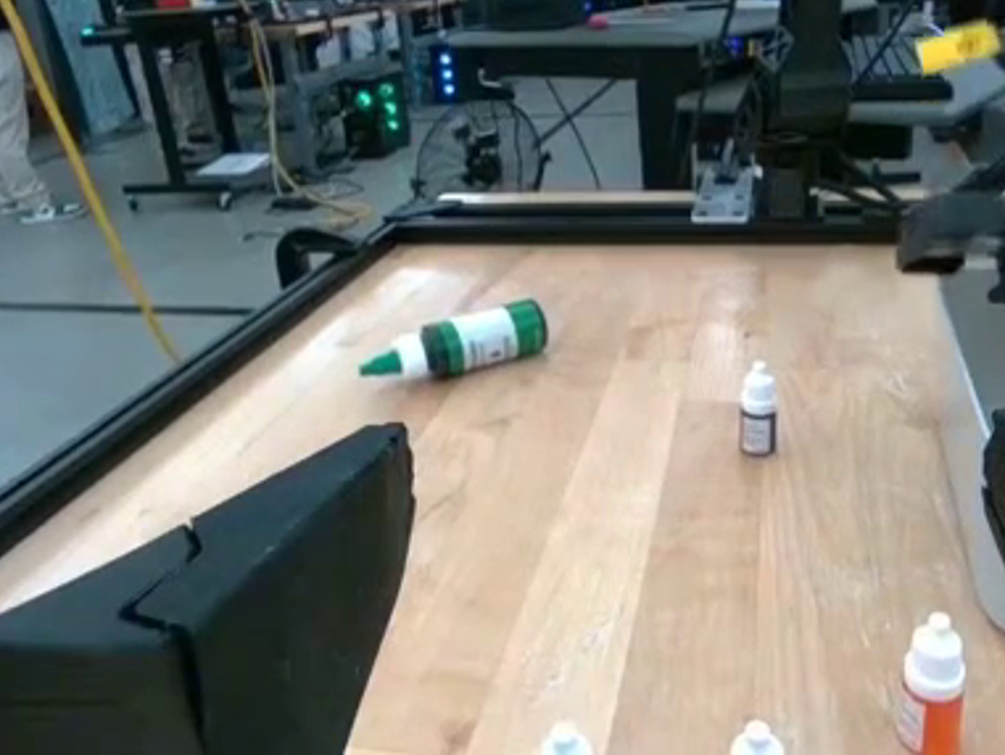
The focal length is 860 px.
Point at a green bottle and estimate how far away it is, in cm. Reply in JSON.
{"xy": [476, 341], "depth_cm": 54.0}
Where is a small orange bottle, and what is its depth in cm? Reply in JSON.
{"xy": [932, 685], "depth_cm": 26.0}
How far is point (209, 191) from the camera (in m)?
4.439
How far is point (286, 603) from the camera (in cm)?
7.3
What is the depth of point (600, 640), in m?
0.327
